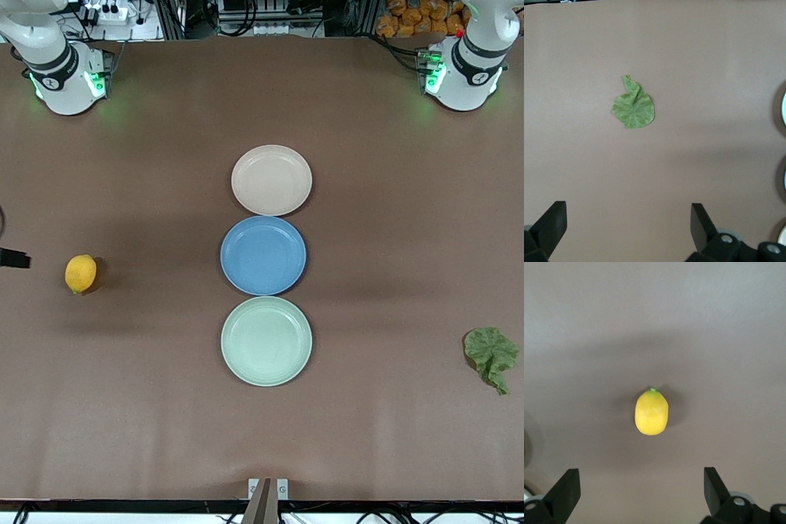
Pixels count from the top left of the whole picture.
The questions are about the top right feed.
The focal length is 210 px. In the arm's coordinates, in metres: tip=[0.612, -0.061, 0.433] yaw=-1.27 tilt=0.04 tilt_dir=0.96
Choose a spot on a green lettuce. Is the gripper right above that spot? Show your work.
Green lettuce: at (634, 107)
Where the gripper would land: (643, 146)
Gap right in the picture: about -0.023 m
Gap up in the picture: about 0.112 m
Picture right, in the arm's axes = (cos(yaw), sin(yaw)) = (cos(-1.27), sin(-1.27)) = (0.296, -0.955)
Picture up, in the arm's axes = (-sin(yaw), cos(yaw)) = (0.955, 0.296)
Move = gap right * picture right + gap up * picture up = -0.023 * (0.296, -0.955) + 0.112 * (0.955, 0.296) = (0.100, 0.055) m
Target = tip + move = (0.612, -0.061) + (0.100, 0.055) = (0.712, -0.006) m
Distance to move = sqrt(0.100^2 + 0.055^2) = 0.114 m
Lined up (within 0.02 m)? 0.114 >= 0.02, so no
